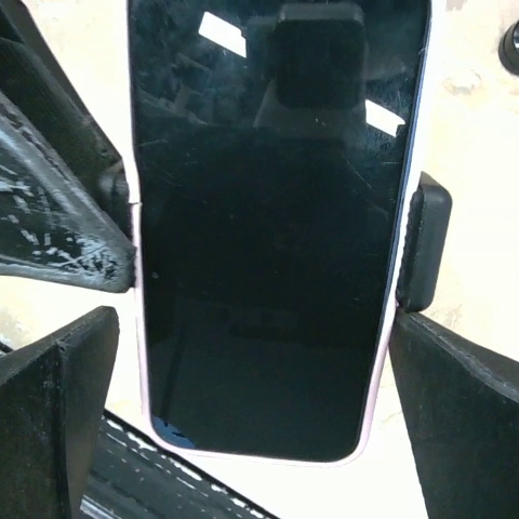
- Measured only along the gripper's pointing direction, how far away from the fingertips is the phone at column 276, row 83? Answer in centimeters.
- Approx. 2.5cm.
